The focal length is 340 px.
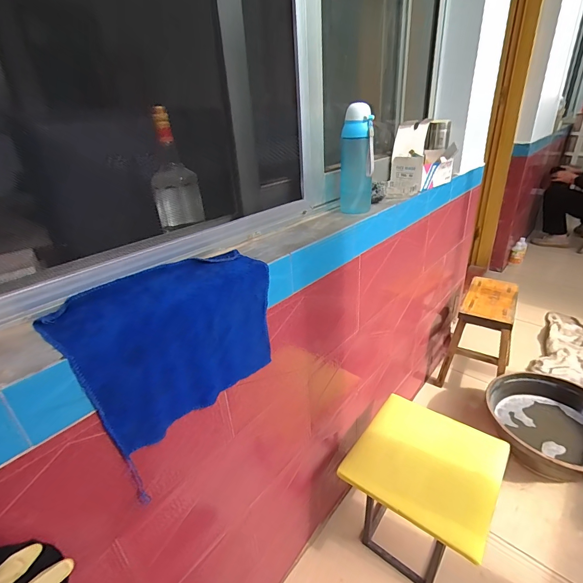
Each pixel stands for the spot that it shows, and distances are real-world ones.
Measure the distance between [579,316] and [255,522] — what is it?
188.9 cm

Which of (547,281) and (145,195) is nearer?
(145,195)

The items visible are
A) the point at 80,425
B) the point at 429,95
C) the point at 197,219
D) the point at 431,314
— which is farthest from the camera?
the point at 431,314

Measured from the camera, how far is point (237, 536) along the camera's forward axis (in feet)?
2.176

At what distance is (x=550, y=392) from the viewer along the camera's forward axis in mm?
1135

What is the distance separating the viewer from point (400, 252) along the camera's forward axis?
2.945 ft

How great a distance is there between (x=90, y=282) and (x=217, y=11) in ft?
1.475

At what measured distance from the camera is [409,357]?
47.23 inches

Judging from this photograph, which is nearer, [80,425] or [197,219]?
[80,425]

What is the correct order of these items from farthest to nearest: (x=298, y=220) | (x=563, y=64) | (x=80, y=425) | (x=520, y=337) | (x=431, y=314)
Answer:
(x=563, y=64), (x=520, y=337), (x=431, y=314), (x=298, y=220), (x=80, y=425)

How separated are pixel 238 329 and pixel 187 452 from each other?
0.631 feet

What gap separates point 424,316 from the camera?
1205 millimetres

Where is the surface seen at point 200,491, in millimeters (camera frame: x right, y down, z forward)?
(-143, 314, 546)

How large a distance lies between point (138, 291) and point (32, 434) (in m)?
0.193

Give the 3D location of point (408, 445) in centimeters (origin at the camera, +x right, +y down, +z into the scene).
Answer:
(26.7, 34.9, 77.9)

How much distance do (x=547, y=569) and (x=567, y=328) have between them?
3.813ft

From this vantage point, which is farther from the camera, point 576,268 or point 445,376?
point 576,268

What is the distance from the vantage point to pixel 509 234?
2.148 m

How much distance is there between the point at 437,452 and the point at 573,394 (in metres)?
0.675

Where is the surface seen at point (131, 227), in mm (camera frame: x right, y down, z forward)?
(-344, -138, 738)

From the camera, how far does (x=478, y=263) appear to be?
2252 mm

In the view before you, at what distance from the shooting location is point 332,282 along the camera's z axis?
2.249ft

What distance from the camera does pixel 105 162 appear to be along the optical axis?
626 millimetres
